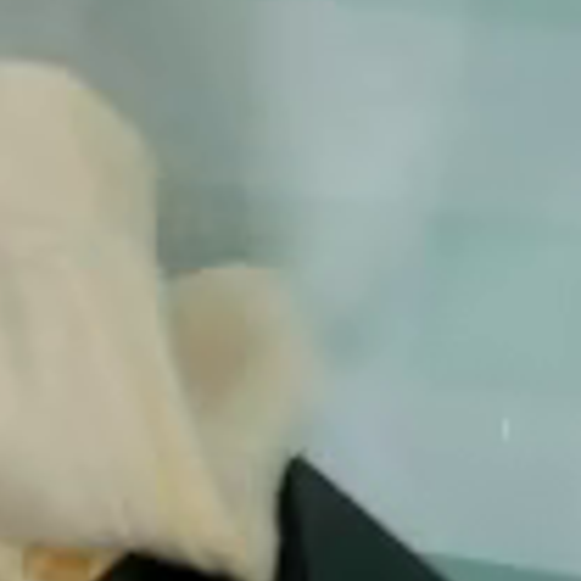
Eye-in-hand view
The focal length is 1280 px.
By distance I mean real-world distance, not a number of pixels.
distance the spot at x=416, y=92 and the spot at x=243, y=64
~0.036 m

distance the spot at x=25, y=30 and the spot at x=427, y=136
~0.088 m

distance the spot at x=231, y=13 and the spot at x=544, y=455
~0.115 m

